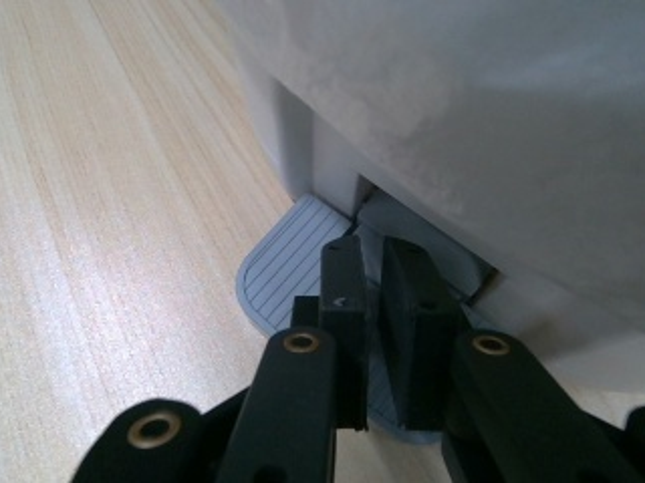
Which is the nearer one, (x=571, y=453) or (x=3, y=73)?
(x=571, y=453)

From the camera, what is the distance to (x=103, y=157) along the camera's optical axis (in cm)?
14.1

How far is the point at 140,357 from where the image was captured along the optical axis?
11.6cm

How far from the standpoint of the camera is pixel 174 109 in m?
0.150

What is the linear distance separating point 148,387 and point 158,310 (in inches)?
0.80

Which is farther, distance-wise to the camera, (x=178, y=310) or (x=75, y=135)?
(x=75, y=135)

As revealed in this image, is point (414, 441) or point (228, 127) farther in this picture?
point (228, 127)

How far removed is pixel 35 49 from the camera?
0.523ft

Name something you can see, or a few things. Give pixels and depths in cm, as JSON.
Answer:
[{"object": "grey ribbed foot pedal", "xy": [289, 266], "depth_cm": 11.2}]

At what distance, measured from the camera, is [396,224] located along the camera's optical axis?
0.315 feet

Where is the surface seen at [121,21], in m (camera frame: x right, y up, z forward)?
(-0.077, 0.084, 0.167)

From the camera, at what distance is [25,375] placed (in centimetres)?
11.3

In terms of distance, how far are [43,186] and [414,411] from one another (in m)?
0.128

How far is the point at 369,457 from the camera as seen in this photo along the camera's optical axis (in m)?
0.108

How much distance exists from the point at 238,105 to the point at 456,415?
12.2 cm

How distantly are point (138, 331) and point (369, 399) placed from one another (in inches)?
2.55

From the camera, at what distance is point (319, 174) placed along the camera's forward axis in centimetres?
10.0

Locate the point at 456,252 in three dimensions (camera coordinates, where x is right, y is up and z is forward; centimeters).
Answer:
(2.7, -0.2, 8.7)
